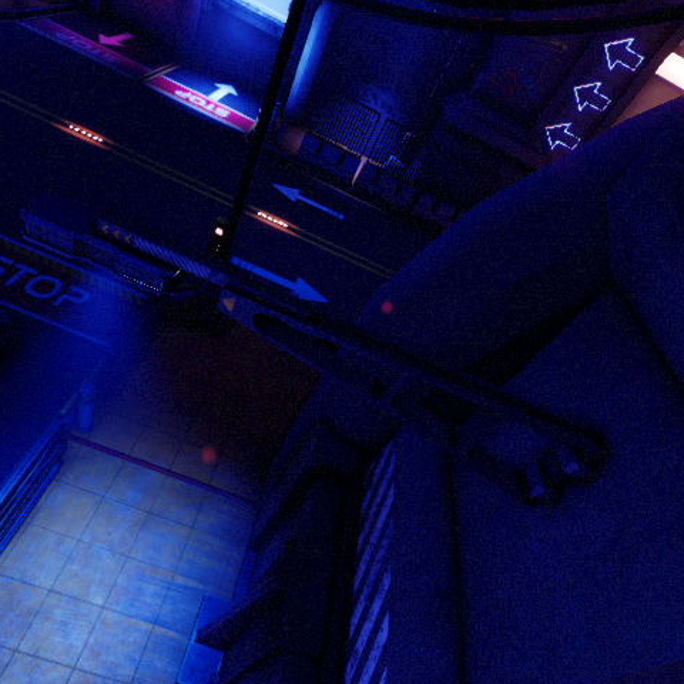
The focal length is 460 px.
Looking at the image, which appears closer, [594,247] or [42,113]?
[594,247]

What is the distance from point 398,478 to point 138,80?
20460 millimetres

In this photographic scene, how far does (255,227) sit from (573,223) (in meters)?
11.7

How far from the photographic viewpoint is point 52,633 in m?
5.16

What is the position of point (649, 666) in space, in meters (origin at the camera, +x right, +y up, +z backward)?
(1.27, -1.36, -1.92)

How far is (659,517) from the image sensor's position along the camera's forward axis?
217 centimetres

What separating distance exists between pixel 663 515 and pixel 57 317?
387 inches

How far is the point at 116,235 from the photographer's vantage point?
2098 mm

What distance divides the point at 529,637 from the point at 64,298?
985cm

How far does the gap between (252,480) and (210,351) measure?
123 inches

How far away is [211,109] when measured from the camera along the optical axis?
64.4 ft

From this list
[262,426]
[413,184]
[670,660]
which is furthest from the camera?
[413,184]

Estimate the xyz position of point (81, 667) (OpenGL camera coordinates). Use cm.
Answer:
(-316, -395, -507)

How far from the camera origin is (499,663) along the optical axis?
2.62m

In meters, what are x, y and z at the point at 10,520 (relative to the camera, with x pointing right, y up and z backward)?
(-4.33, -2.33, -5.51)

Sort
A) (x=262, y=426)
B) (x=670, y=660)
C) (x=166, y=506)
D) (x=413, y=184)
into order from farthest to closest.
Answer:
(x=413, y=184)
(x=262, y=426)
(x=166, y=506)
(x=670, y=660)

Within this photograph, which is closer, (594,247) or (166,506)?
(594,247)

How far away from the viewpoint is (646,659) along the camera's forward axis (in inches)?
76.3

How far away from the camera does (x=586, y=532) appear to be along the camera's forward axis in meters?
2.49

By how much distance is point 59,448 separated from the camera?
629cm

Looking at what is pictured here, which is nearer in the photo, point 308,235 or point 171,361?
point 171,361

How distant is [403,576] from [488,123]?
18745mm

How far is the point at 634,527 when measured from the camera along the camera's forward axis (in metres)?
2.25
